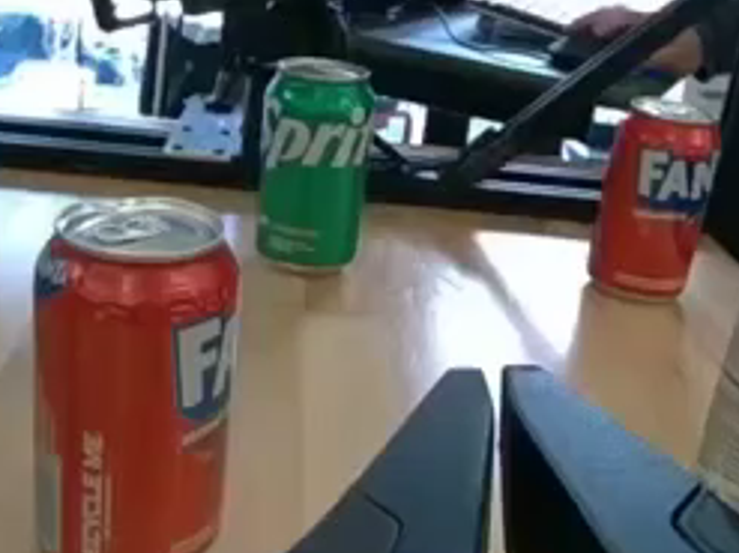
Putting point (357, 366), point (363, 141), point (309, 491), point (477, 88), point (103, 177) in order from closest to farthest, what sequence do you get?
point (309, 491) < point (357, 366) < point (363, 141) < point (103, 177) < point (477, 88)

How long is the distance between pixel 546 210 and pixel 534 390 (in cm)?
67.4

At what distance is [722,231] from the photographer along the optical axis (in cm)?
76.7

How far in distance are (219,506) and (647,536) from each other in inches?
11.90

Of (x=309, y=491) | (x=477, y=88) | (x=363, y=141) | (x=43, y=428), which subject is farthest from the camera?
(x=477, y=88)

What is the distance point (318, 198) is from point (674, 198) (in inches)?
8.61

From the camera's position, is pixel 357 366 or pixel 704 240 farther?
pixel 704 240

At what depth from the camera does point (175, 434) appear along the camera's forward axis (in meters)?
0.32

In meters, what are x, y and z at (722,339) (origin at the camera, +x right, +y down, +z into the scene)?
(0.217, 0.038, 0.590)

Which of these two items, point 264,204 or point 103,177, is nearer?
point 264,204

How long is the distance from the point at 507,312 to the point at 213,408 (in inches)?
11.71

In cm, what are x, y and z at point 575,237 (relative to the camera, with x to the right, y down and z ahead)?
(15.5, -3.0, 72.3)

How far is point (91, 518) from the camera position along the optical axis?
12.71 inches

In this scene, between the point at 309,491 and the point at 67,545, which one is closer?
the point at 67,545

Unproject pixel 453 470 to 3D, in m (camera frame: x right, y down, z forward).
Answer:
(0.007, 0.015, 0.077)

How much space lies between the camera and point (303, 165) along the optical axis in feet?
1.85

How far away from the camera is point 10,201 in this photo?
65.2 cm

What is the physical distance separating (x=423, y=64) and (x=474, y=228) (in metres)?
0.35

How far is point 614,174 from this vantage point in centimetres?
60.8

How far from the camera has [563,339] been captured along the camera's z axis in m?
0.56

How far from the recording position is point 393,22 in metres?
1.11

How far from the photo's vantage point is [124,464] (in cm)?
31.4

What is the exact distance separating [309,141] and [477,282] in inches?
5.73
